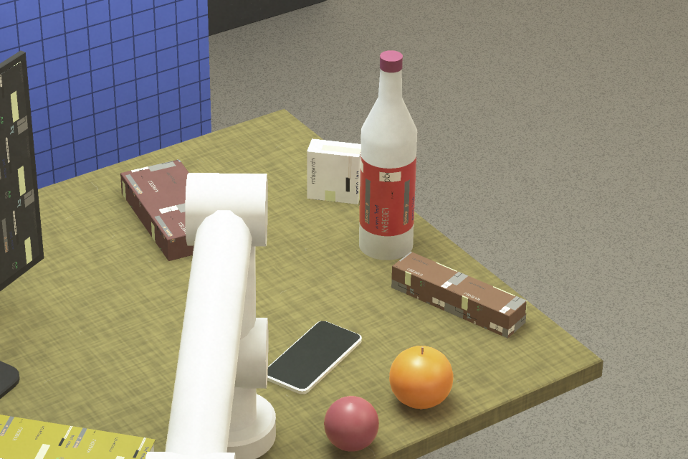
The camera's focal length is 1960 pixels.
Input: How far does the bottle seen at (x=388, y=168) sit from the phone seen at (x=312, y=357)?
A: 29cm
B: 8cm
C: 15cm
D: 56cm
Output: A
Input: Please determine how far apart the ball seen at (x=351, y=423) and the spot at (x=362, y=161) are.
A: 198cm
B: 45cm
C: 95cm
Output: B
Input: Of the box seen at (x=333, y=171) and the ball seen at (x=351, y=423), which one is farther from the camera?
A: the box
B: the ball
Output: A
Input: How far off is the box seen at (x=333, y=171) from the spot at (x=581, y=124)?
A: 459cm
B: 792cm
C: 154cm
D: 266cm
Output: C
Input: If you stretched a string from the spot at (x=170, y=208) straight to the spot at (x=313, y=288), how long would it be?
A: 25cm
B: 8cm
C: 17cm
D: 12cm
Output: A
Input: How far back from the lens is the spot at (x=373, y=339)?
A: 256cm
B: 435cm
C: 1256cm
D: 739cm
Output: A
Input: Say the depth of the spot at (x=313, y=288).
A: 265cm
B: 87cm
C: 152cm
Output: A
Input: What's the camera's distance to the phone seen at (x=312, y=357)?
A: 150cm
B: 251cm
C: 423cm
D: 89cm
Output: B
